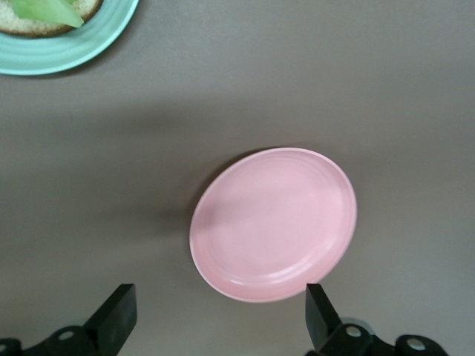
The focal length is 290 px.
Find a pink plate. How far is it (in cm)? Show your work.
Pixel: (274, 220)
Edges: (199, 270), (347, 178)
Size in pixels = sqrt((347 - 199)^2 + (270 - 178)^2) = 174 px
Real size: about 19.6 cm
Distance from the camera = focal length * real size / size in pixels = 290 * 19.6 / 174 = 32.7 cm
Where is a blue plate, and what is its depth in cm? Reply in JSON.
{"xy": [25, 55], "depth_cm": 22.3}
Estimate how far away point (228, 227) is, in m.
0.332
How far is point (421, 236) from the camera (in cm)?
42.2
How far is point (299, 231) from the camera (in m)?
0.360
